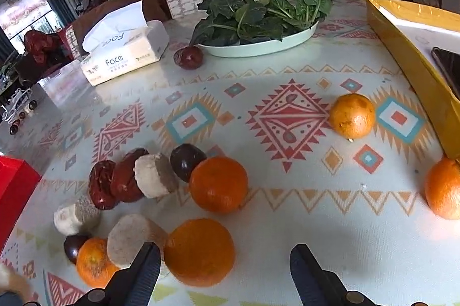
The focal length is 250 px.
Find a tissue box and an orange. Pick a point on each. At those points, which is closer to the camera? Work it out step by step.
Tissue box: at (130, 49), depth ~ 32.2 cm
Orange: at (199, 250), depth ~ 11.1 cm
Depths: 11.1 < 32.2
Closer to the camera: orange
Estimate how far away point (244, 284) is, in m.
0.13
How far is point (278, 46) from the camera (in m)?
0.25
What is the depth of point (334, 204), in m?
0.14
